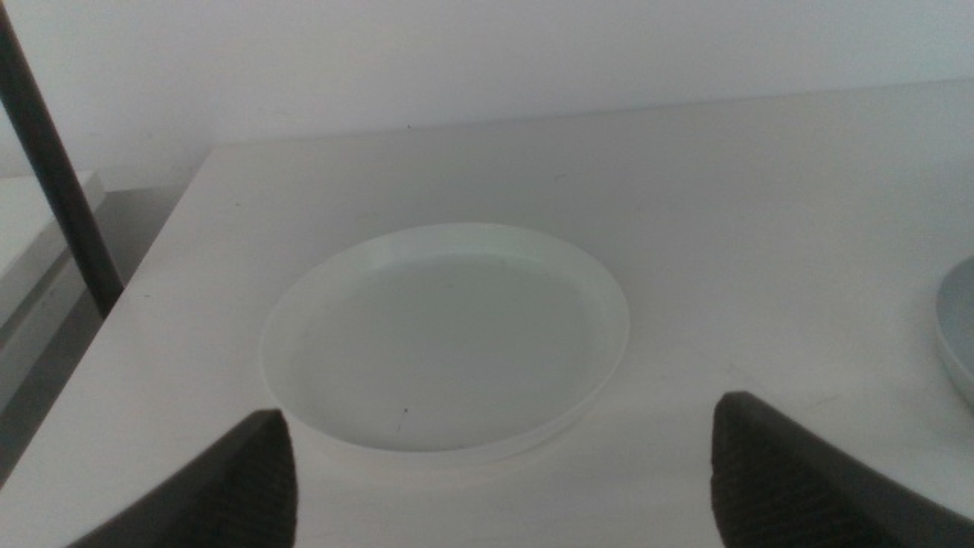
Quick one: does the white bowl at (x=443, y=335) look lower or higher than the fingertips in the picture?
higher
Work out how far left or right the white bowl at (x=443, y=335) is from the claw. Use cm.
left by 2.7
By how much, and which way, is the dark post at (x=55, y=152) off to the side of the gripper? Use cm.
left by 24.2
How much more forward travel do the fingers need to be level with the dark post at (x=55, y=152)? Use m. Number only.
0.285
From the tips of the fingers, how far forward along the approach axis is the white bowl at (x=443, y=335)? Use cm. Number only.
23.1
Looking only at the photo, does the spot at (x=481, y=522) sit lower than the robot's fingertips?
yes
